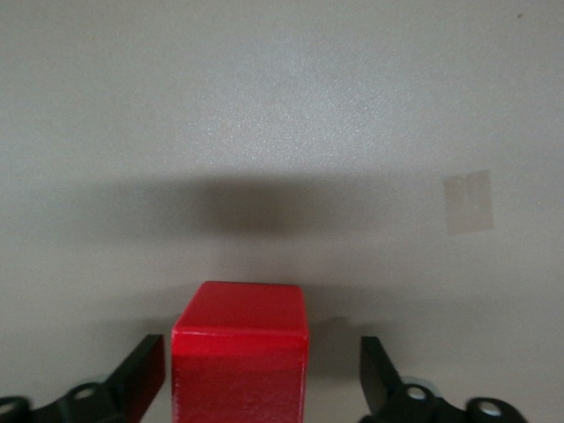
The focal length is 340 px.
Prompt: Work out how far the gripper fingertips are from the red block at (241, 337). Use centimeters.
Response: Roughly 5.0 centimeters.

